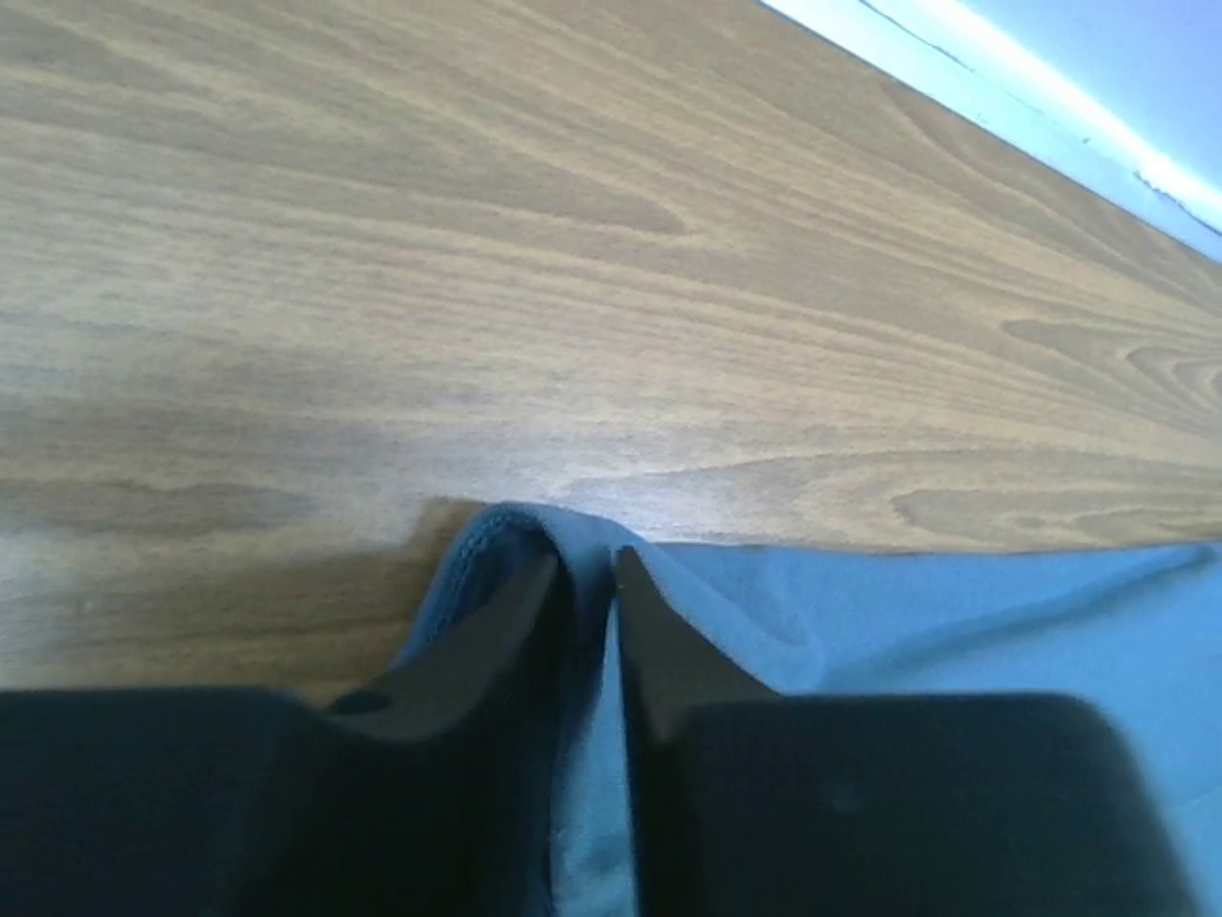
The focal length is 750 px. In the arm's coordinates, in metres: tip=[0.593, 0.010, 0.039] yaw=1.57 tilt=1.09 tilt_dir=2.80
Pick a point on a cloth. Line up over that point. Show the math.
Cloth: pixel (1117, 629)
Where the gripper would land: (587, 550)
Gap right in the picture ≈ 0.249 m
Gap up in the picture ≈ -0.034 m
Picture right, in the arm's axes = (cos(yaw), sin(yaw)) = (cos(1.57), sin(1.57)) = (0.001, 1.000)
Picture up, in the arm's axes = (-sin(yaw), cos(yaw)) = (-1.000, 0.001)
Move = gap right × picture right + gap up × picture up = 0.249 × (0.001, 1.000) + (-0.034) × (-1.000, 0.001) = (0.034, 0.249) m
New position = tip + move = (0.593, 0.010) + (0.034, 0.249) = (0.627, 0.259) m
Length of the move = √(0.034² + 0.249²) = 0.251 m
Already lined up (within 0.02 m)? 0.251 ≥ 0.02, so no
